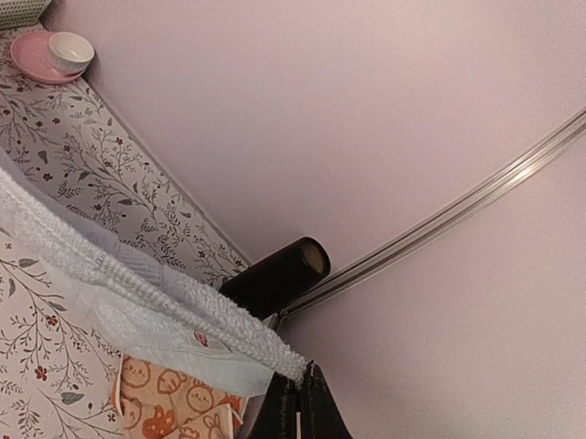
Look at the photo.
- point (x=162, y=396) vs point (x=222, y=284) nearer camera: Point (x=162, y=396).
- range point (x=273, y=175) to point (x=162, y=396): 17 inches.
- sensor-to-point (x=385, y=144) distance: 20 inches.
- point (x=236, y=77) distance from lens: 20 inches.
- point (x=195, y=77) depth: 21 inches.
- depth to point (x=485, y=153): 18 inches.
- point (x=273, y=175) observed depth: 23 inches.
